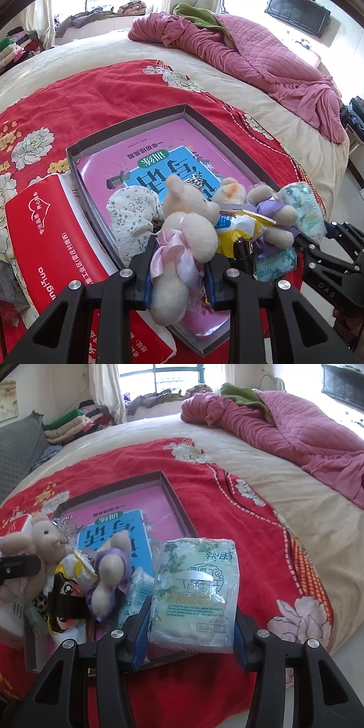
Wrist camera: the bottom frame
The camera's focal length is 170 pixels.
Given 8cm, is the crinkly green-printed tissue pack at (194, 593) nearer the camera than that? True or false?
false

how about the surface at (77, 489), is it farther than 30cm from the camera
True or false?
true

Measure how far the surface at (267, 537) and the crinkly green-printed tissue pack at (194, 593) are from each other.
Estimated: 16.3cm.

